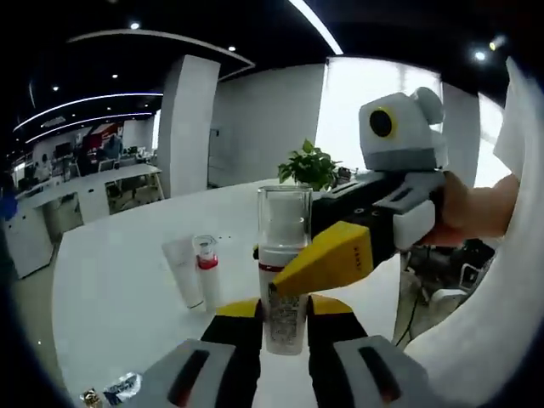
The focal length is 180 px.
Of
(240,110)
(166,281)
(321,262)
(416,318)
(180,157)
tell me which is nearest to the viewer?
(321,262)

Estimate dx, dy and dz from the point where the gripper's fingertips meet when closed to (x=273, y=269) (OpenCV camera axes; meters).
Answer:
(-0.001, -0.022, -0.031)

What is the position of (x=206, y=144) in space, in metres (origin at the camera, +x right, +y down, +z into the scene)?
(-1.179, -1.122, 2.539)

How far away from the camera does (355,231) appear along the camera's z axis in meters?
0.081

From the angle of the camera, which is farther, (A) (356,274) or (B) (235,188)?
(B) (235,188)

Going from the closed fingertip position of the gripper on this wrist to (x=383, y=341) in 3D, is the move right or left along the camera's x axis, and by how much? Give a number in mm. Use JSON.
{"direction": "right", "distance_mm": 46}

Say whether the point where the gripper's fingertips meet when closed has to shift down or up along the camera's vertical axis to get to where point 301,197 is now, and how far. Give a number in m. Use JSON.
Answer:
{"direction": "up", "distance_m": 0.060}

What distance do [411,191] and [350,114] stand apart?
2457 mm

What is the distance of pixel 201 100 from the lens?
83.45 inches

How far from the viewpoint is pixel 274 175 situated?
9.340 feet

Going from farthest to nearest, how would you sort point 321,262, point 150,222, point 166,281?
1. point 150,222
2. point 166,281
3. point 321,262

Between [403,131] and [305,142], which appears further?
[305,142]

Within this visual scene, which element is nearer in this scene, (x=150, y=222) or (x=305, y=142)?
(x=150, y=222)

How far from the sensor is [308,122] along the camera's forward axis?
2320mm

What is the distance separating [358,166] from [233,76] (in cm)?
293.1

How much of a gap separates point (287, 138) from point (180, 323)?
2.683m

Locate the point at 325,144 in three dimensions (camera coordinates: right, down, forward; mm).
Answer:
(632, -985, 2295)

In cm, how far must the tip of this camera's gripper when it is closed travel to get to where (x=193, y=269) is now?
22.8

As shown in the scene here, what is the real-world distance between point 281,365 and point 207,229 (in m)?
0.545

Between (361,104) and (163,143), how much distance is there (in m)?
2.899

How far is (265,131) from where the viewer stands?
270.7 cm

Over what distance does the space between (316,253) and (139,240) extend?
0.675m

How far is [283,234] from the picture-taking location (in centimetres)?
9.4

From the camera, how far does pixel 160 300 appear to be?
1.031 ft

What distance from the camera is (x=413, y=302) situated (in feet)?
3.937

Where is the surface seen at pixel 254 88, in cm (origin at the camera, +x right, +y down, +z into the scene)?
(-45.4, -223.9, 259.0)

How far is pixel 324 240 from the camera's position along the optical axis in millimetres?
87
